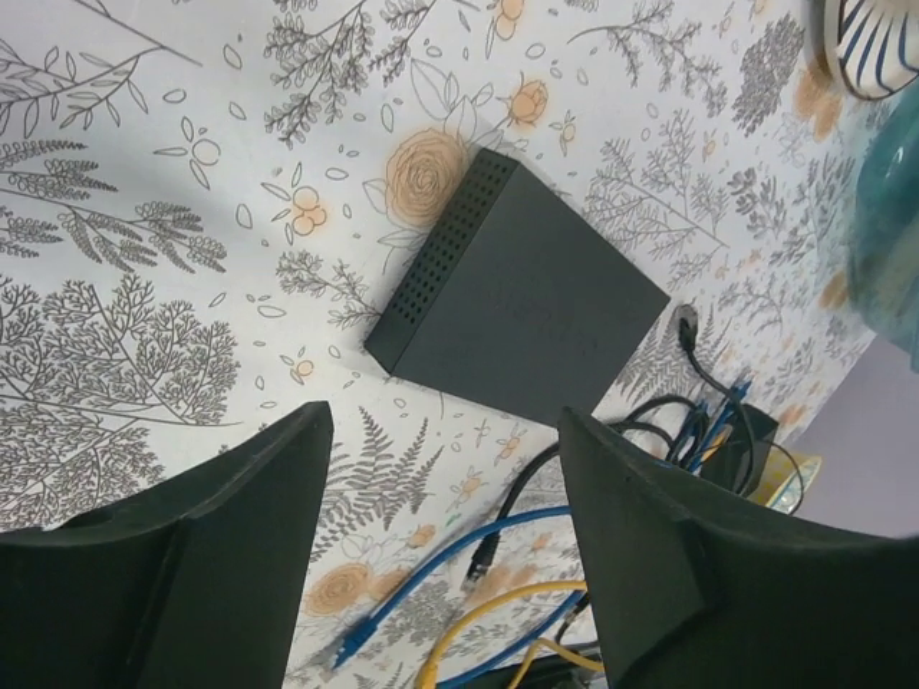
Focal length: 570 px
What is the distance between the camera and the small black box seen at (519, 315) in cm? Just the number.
25.7
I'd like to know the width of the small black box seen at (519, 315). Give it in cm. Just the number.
9.6
